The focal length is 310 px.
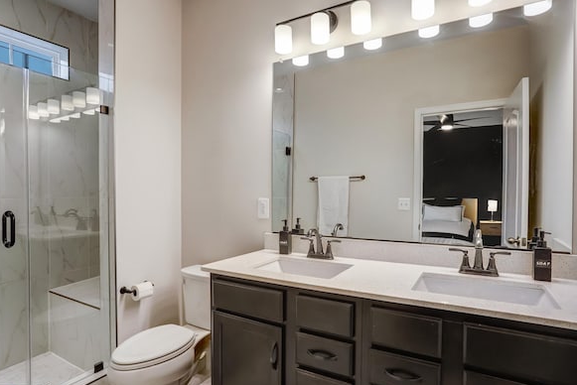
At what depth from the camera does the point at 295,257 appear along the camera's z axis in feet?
5.73

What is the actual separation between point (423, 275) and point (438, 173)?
0.52 m

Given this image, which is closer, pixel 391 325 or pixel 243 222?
pixel 391 325

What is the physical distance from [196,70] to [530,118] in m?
2.05

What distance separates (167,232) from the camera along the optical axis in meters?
2.28

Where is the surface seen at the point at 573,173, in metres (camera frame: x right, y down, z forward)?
(1.15, -0.08, 1.26)

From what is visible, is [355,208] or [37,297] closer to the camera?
[355,208]

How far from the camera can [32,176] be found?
203 centimetres

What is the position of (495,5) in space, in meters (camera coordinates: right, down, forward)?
(0.93, -0.84, 1.42)

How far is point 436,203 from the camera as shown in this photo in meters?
1.56

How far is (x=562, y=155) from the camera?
1288 mm

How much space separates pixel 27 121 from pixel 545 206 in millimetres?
2889

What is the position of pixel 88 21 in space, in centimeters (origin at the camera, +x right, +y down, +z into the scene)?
(-168, -144, 269)

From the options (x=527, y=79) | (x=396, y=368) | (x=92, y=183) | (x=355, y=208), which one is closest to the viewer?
(x=396, y=368)

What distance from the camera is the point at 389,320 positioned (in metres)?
1.08

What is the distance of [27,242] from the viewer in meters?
2.04

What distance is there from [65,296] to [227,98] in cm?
177

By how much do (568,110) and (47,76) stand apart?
9.36 ft

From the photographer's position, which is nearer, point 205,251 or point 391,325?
point 391,325

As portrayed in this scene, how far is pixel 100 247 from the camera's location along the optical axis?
79.0 inches

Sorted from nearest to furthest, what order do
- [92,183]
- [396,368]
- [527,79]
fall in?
[396,368] < [527,79] < [92,183]

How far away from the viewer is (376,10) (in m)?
1.68

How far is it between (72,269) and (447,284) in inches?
93.2
